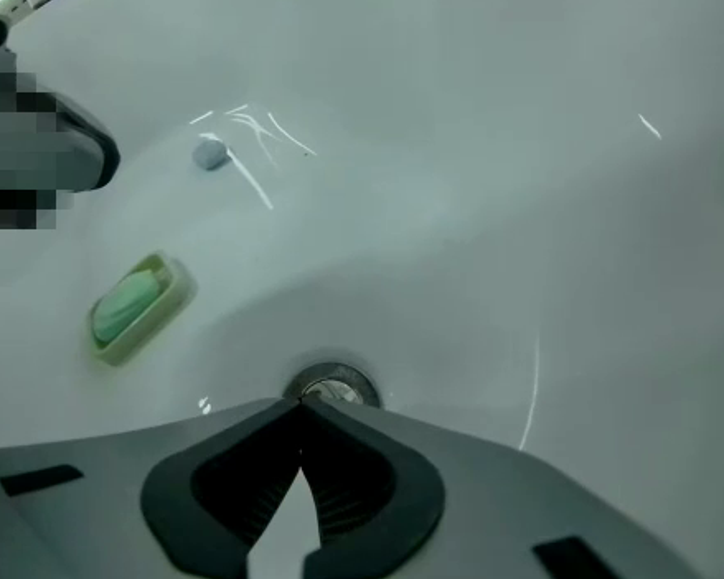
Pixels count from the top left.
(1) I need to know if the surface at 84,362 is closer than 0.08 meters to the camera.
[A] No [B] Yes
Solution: [A]
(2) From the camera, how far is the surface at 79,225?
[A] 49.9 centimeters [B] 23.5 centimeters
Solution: [B]
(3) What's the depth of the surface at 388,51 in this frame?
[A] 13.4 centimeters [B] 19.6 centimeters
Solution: [B]
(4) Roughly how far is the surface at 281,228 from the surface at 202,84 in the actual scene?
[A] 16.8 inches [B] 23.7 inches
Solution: [A]
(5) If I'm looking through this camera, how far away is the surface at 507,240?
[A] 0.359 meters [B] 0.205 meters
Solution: [B]
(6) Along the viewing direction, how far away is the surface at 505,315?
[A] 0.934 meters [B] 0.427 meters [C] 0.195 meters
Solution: [C]
